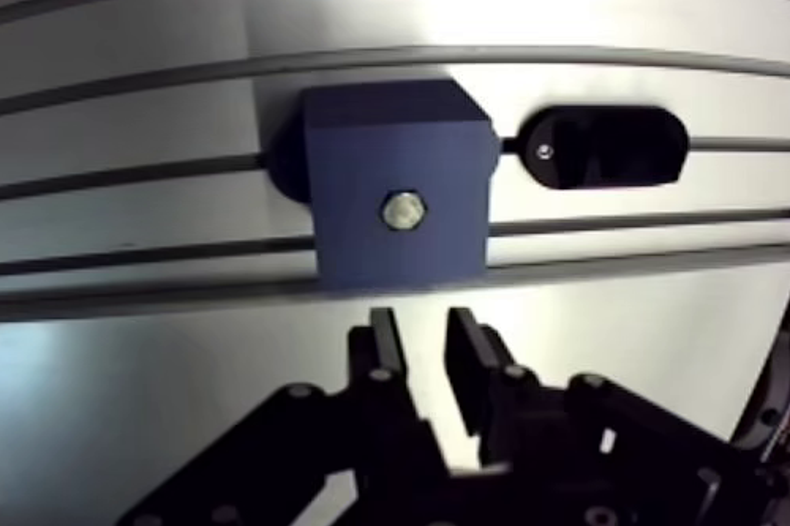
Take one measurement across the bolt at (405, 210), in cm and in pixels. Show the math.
Physical span ≈ 1.8 cm
Edge pixels: (381, 210), (425, 210)
Span in the image = 425 - 381 = 44 px
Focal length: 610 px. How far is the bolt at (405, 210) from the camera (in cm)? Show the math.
Distance from the camera = focal length · physical span / span in the image = 610 · 1.8 / 44 = 25.0 cm
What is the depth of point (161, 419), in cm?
38.7
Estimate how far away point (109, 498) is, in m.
0.436
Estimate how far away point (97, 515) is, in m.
0.450
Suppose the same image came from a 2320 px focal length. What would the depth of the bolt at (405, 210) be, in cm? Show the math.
Distance from the camera = focal length · physical span / span in the image = 2320 · 1.8 / 44 = 94.9 cm
